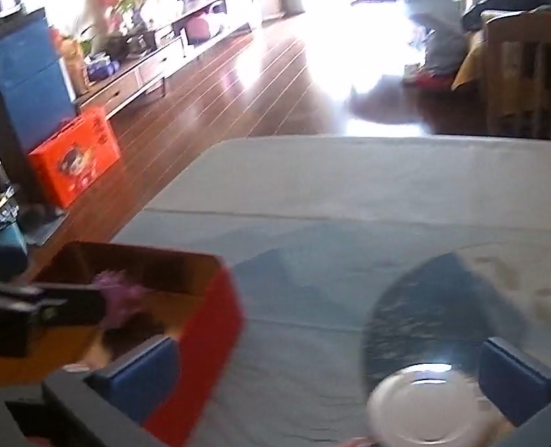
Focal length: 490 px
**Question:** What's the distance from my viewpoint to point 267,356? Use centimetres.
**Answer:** 36.9 centimetres

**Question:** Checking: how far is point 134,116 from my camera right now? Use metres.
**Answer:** 3.023 metres

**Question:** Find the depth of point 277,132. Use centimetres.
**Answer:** 248.2 centimetres

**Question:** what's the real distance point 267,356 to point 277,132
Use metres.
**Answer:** 2.188 metres

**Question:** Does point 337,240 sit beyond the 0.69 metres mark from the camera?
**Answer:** no

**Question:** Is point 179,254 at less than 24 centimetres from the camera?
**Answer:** no

